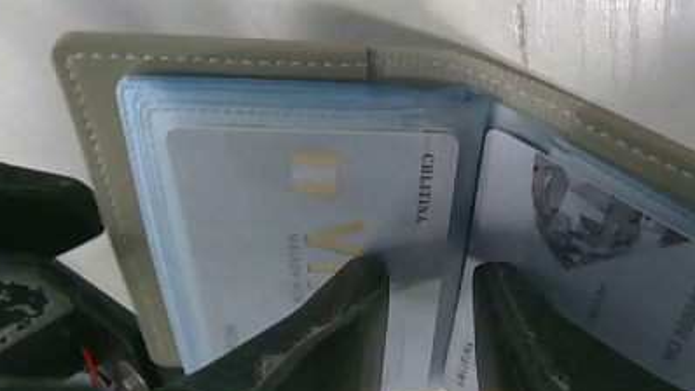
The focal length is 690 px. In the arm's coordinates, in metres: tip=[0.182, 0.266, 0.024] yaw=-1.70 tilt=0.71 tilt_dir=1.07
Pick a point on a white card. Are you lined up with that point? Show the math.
White card: pixel (290, 210)
Where the gripper would land if lowered vertically: (437, 267)
Offset right in the image ≈ -0.021 m
Offset up in the image ≈ 0.017 m
Image right, in the arm's axes = (cos(yaw), sin(yaw)) = (cos(-1.70), sin(-1.70)) = (-0.129, -0.992)
Image up, in the arm's axes = (-sin(yaw), cos(yaw)) = (0.992, -0.129)
Move = offset right × image right + offset up × image up = -0.021 × (-0.129, -0.992) + 0.017 × (0.992, -0.129) = (0.020, 0.019) m
Goal = tip + move = (0.182, 0.266) + (0.020, 0.019) = (0.202, 0.285) m
Distance to move = √(0.020² + 0.019²) = 0.028 m
Lined up (within 0.02 m)? 0.028 ≥ 0.02, so no
